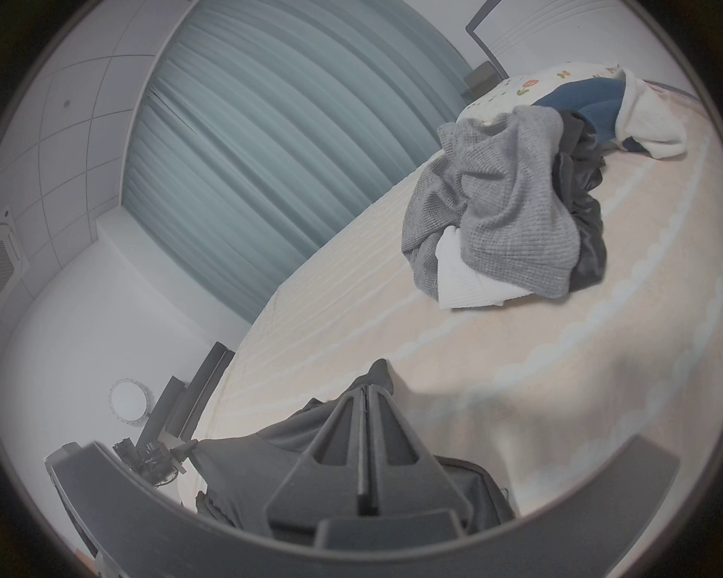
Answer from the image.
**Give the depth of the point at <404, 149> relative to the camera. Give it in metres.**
Close to 1.082 metres.

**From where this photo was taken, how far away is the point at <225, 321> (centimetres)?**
Estimated at 216.9 centimetres.

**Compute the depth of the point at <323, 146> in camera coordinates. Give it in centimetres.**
112.1 centimetres from the camera.

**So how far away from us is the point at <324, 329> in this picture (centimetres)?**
Around 38.9 centimetres.

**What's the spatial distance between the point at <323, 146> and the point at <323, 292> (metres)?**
Around 1.131 metres.

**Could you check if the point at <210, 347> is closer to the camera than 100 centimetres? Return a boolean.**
false

